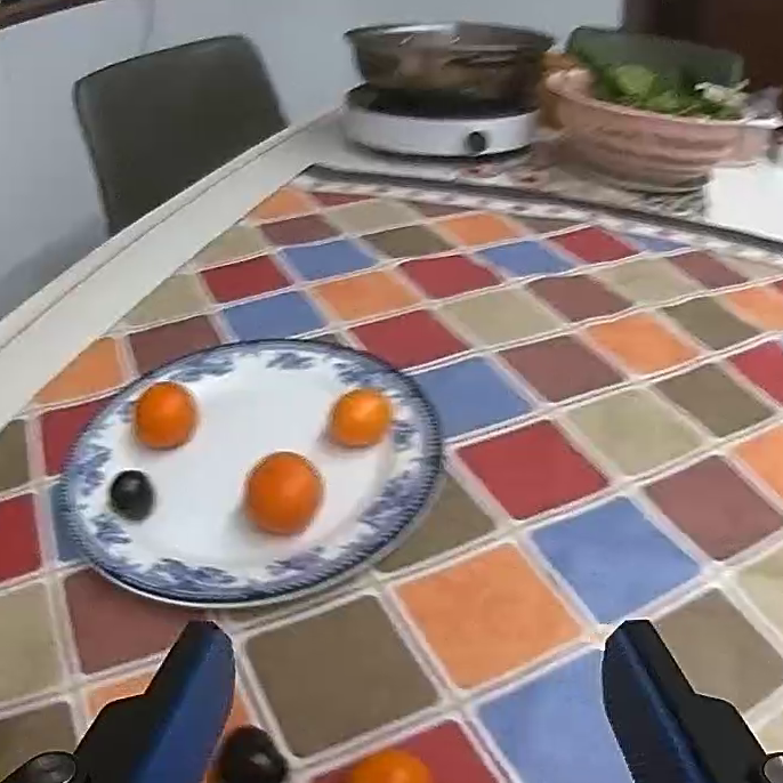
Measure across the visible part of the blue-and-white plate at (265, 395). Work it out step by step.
Actual span ≈ 21.1 cm
Edges: (69, 525), (435, 418)
Span in pixels = sqrt((435 - 69)^2 + (525 - 418)^2) = 381 px
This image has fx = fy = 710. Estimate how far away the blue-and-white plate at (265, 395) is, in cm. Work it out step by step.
Distance from the camera = focal length * actual span / span in pixels = 710 * 21.1 / 381 = 39.3 cm
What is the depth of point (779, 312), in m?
0.537
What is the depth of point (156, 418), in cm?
38.0
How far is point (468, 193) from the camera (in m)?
0.714
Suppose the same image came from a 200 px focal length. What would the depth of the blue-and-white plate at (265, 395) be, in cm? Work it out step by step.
Distance from the camera = focal length * actual span / span in pixels = 200 * 21.1 / 381 = 11.1 cm
